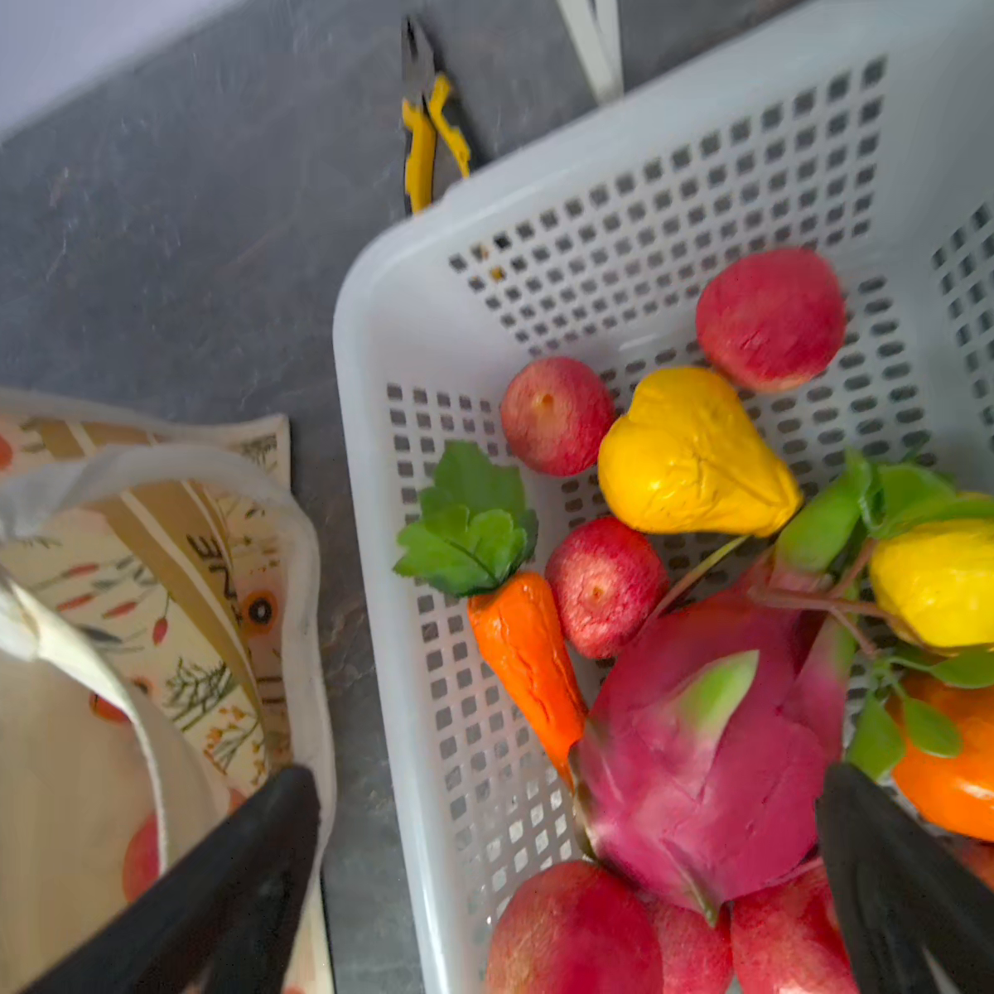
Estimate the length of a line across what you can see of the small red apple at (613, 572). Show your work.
True span ≈ 5.0 cm
Edge pixels: (561, 625), (646, 539)
Span in pixels = √((646 − 561)² + (625 − 539)²) = 121 px
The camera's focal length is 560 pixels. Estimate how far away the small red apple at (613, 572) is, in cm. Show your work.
Distance from the camera = focal length × true span ÷ span in pixels = 560 × 5.0 ÷ 121 = 23.1 cm
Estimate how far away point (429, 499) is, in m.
0.234
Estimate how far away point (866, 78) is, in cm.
17.8
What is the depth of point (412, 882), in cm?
19.8
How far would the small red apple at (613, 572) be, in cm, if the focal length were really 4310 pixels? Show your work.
Distance from the camera = focal length × true span ÷ span in pixels = 4310 × 5.0 ÷ 121 = 178.1 cm
